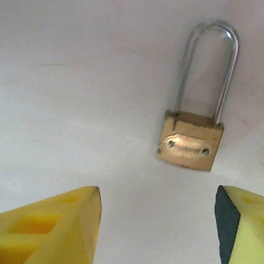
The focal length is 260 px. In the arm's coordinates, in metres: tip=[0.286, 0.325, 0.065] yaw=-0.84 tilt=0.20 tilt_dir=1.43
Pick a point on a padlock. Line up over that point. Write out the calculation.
Padlock: at (191, 140)
Spot straight below the gripper: (169, 150)
Error right in the picture ≈ 0.011 m
Error up in the picture ≈ 0.006 m
Picture right, in the arm's axes = (cos(yaw), sin(yaw)) = (cos(-0.84), sin(-0.84)) = (0.667, -0.745)
Picture up, in the arm's axes = (-sin(yaw), cos(yaw)) = (0.745, 0.667)
Move = error right × picture right + error up × picture up = 0.011 × (0.667, -0.745) + 0.006 × (0.745, 0.667) = (0.012, -0.004) m
New position = tip + move = (0.286, 0.325) + (0.012, -0.004) = (0.298, 0.321) m
Length of the move = √(0.012² + (-0.004)²) = 0.013 m
Already lined up (within 0.02 m)? 0.013 < 0.02, so yes
